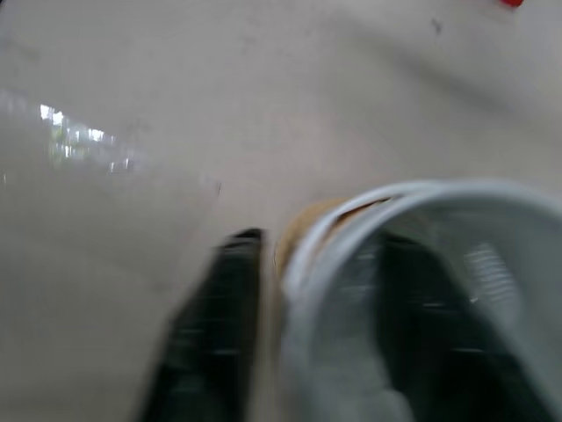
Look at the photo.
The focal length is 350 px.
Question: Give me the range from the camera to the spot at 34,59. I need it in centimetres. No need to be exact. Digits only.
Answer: 11

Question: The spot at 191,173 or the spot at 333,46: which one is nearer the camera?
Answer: spot at 191,173

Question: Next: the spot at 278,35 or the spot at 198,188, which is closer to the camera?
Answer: spot at 198,188

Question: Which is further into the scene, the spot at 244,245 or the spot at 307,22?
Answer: spot at 307,22

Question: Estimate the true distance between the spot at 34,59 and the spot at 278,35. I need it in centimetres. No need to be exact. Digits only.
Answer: 9

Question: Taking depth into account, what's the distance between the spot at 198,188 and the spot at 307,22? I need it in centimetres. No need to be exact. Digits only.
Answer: 9

